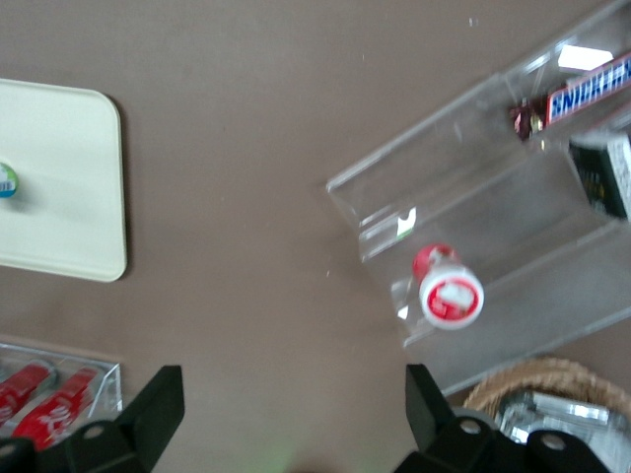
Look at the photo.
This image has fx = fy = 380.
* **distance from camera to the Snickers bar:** 16 inches
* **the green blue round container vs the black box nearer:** the black box
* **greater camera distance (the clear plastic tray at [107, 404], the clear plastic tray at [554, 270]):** the clear plastic tray at [107, 404]
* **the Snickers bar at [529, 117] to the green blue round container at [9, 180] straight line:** 26 inches
